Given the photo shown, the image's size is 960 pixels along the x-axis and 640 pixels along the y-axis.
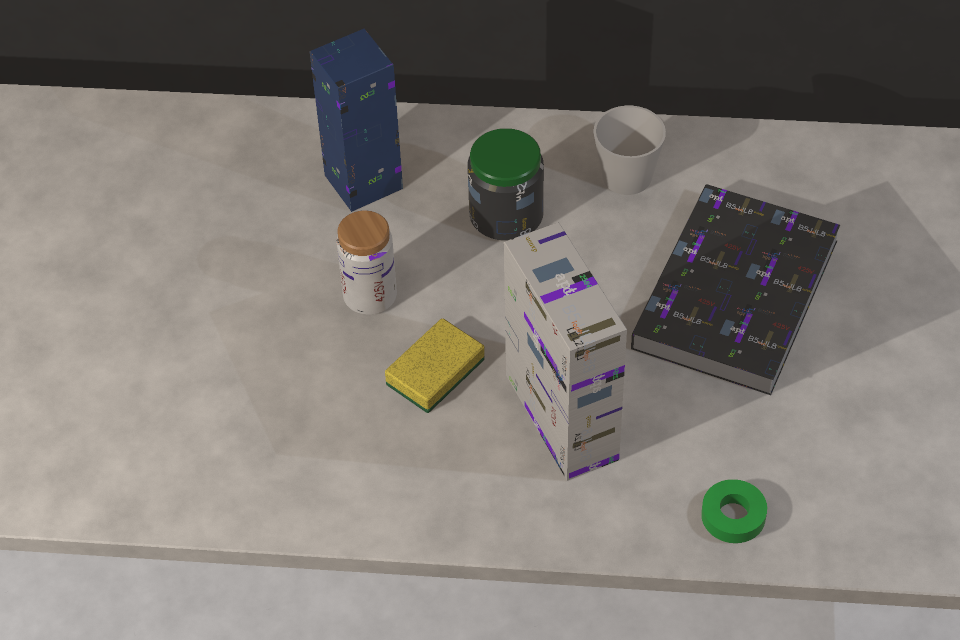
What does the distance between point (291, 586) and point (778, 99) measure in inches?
37.83

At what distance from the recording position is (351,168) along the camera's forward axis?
7.773ft

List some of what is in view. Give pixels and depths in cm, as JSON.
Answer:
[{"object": "box", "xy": [564, 350], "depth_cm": 201.2}]

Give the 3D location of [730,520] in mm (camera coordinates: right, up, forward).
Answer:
(266, -213, 2123)

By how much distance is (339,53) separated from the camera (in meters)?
2.292

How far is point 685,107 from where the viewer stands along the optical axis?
9.100 feet

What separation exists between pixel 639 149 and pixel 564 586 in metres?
0.688

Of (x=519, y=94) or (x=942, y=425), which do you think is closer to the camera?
(x=942, y=425)

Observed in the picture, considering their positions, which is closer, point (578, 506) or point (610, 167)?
point (578, 506)

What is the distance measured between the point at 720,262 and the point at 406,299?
369 mm

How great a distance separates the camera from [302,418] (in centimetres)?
224.0

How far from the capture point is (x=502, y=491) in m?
2.174

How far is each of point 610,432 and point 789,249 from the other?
14.09 inches

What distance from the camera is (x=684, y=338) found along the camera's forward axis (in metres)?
2.260

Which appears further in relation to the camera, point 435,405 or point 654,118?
point 654,118

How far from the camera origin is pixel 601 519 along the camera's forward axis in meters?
2.149

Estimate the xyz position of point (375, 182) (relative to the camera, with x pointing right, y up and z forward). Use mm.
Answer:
(-126, 166, 2411)

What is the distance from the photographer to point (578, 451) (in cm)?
214.4
